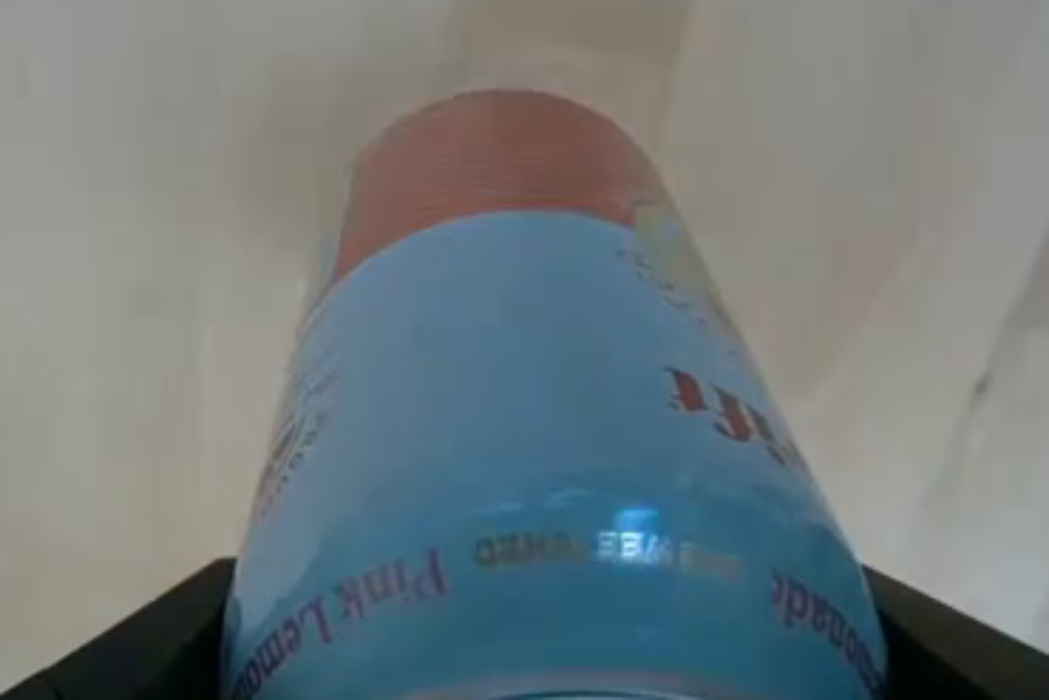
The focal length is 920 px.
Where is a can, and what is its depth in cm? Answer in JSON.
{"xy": [557, 653], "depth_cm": 6.7}
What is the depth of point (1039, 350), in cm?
22.1
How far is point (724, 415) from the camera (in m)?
0.085
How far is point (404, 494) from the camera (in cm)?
7.6
